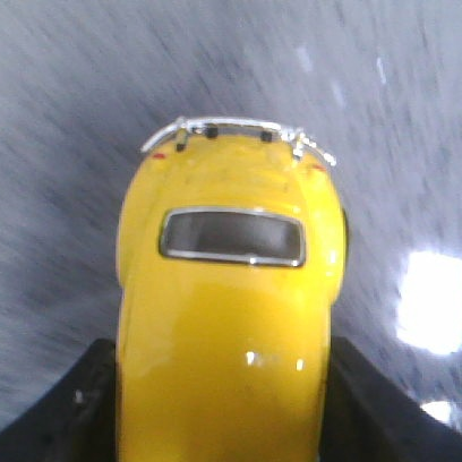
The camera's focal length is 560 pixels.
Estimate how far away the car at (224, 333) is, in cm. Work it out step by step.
Physical span ≈ 3.7 cm
Endpoints: (119, 327), (330, 340)
Apparent span = √((330 - 119)² + (340 - 327)²) = 211 px
Distance from the camera = focal length · physical span / apparent span = 560 · 3.7 / 211 = 9.8 cm
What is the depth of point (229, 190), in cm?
10.1
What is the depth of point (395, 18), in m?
0.15
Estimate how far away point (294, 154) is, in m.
0.11
